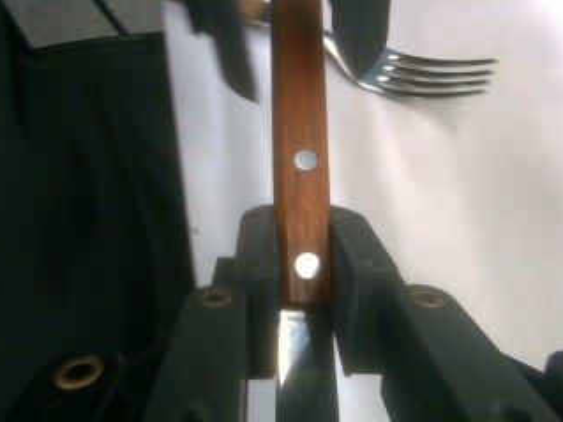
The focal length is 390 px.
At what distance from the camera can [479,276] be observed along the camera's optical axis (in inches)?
5.96

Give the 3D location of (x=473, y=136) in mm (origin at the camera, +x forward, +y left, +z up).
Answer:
(167, -82, 32)

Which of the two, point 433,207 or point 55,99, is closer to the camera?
point 433,207

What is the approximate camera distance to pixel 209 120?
0.556ft

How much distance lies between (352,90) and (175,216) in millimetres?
97

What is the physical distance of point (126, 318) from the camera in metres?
0.171

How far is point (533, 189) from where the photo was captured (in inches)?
6.34

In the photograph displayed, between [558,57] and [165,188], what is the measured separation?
0.190 meters

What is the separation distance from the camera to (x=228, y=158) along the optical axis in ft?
0.540

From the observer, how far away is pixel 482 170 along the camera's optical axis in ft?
0.535

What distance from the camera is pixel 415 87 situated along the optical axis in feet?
0.570

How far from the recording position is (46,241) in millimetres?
172

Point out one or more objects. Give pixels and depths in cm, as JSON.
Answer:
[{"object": "wooden-handled knife", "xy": [300, 158], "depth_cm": 8.7}]

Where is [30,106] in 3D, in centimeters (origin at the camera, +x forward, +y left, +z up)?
(19.7, 13.3, 5.5)

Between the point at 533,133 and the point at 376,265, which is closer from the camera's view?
the point at 376,265

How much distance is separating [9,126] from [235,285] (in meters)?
0.168

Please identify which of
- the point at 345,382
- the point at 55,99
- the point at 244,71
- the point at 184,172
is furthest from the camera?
the point at 55,99

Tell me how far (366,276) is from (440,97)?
0.132 m
